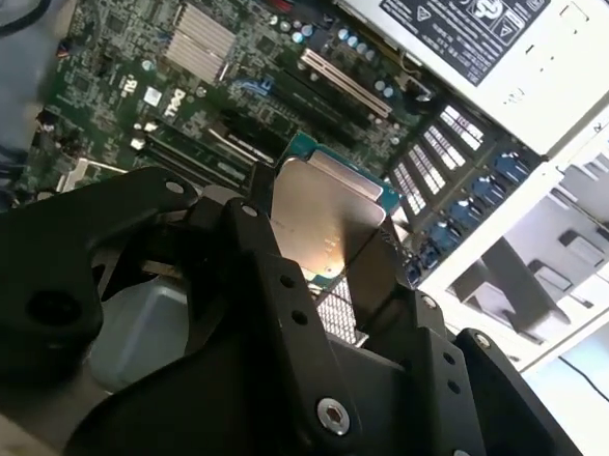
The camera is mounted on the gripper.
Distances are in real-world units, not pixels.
Question: Give me the direct distance from the spot at pixel (190, 214) to the spot at pixel (139, 198).
Answer: 1.4 cm

Question: Give me the direct distance from the spot at pixel (422, 390) to the spot at pixel (319, 338).
Answer: 2.4 cm

Question: Give me the direct distance from the spot at pixel (432, 186) to the spot at pixel (543, 267).
Answer: 24.6 cm

Question: which one is more distant the spot at pixel (543, 267) or the spot at pixel (139, 198)
Answer: the spot at pixel (543, 267)

Question: what is the distance from camera to the spot at pixel (432, 186) minus the distance to the spot at pixel (190, 214)
Answer: 20.0 cm

Question: Work out how far the spot at pixel (422, 390) is from the camera's viewpoint.
Answer: 8.1 cm

